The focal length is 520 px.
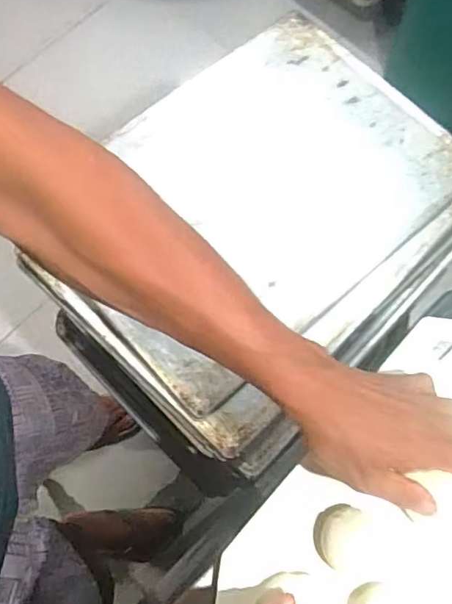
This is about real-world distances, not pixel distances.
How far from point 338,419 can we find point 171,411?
0.756 feet

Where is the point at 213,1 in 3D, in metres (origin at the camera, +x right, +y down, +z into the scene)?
(-0.036, -0.900, 1.618)

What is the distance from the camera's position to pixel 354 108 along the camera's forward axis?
652 millimetres

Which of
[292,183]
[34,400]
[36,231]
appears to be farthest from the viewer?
[292,183]

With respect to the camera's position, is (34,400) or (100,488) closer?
(34,400)

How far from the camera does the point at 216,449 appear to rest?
50.8cm

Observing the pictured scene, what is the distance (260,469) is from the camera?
0.525m

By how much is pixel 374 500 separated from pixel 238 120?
0.477 m

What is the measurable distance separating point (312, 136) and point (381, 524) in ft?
1.502

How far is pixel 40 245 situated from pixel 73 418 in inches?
17.75

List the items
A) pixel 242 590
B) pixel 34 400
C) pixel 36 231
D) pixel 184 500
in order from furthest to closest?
pixel 184 500
pixel 34 400
pixel 242 590
pixel 36 231

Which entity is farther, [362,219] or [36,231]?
[362,219]

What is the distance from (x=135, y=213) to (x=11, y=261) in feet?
3.851

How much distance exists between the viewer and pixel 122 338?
0.539 m

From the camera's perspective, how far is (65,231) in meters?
0.285

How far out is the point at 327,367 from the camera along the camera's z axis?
355 millimetres

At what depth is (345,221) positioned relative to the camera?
2.014 ft

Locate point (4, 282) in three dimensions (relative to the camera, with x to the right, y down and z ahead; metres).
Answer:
(-0.570, -0.049, 1.341)

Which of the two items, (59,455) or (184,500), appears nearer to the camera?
(59,455)

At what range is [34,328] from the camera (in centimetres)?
133.2

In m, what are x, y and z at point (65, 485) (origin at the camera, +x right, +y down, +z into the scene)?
(-0.366, 0.417, 1.156)

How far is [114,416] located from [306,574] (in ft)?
2.791

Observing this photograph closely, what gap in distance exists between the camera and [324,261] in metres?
0.599
